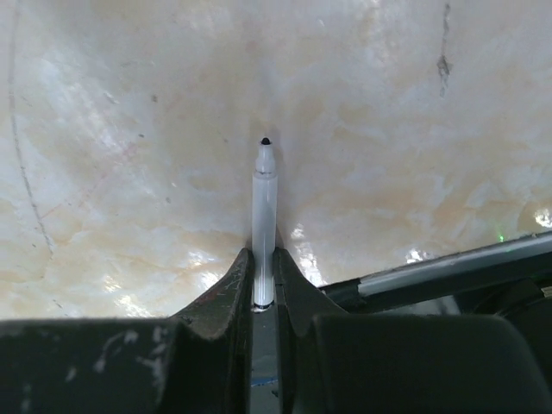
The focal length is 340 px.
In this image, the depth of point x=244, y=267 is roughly 12 cm.
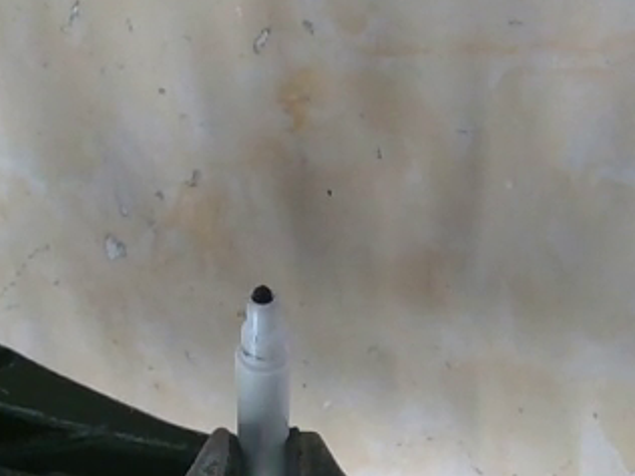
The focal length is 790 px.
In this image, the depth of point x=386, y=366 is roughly 19 cm.
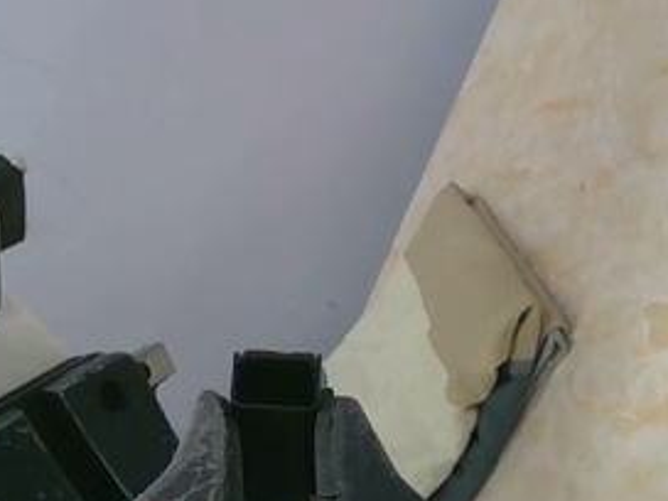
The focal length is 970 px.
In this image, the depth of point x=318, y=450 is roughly 14 cm.
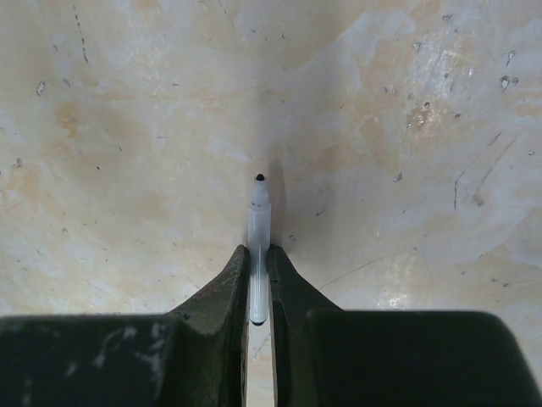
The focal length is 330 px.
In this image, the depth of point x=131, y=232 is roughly 16 cm.
